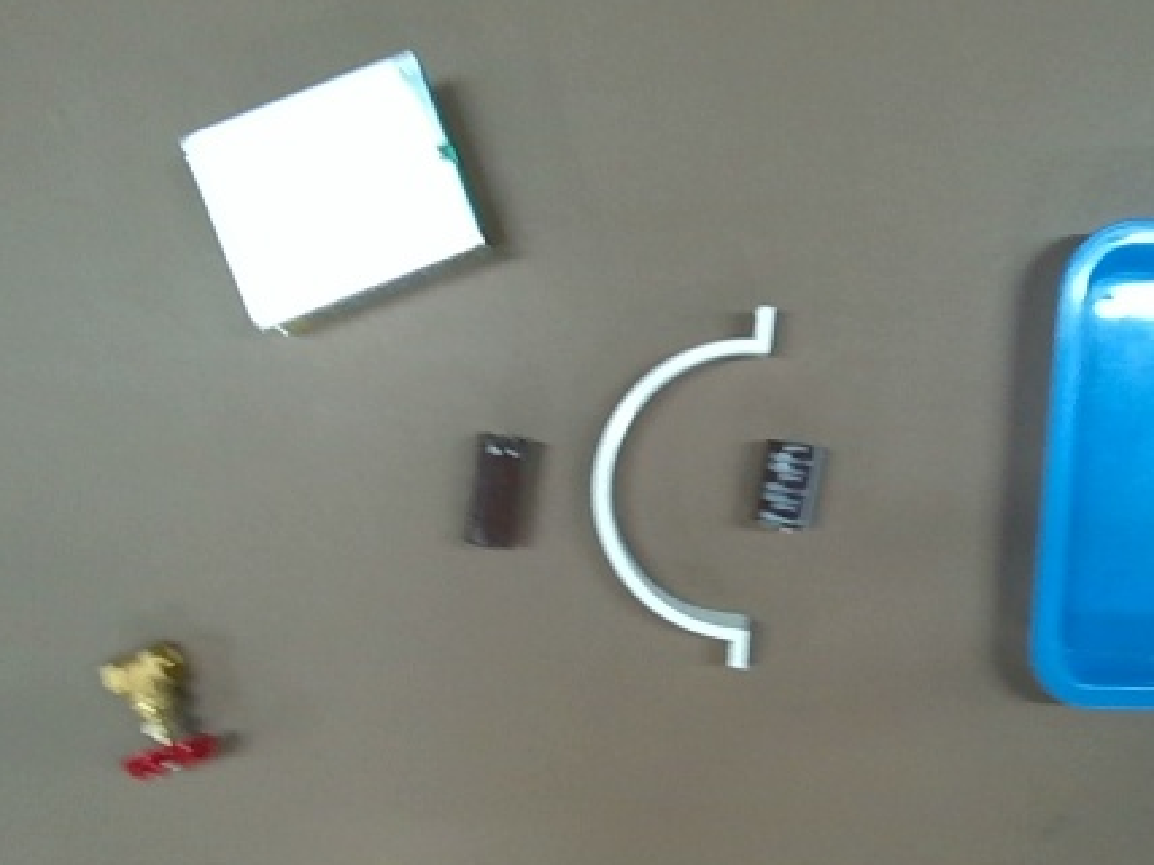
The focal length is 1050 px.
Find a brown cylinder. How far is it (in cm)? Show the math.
Location: (502, 489)
Opposite edges: (493, 544), (505, 437)
Span in the image = sqrt((505 - 493)^2 + (544 - 437)^2) = 108 px
Real span: about 6.0 cm
Depth = focal length * real span / span in the image = 1050 * 6.0 / 108 = 58.3 cm
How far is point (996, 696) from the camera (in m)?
0.620
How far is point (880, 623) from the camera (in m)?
0.613
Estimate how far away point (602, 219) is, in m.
0.573
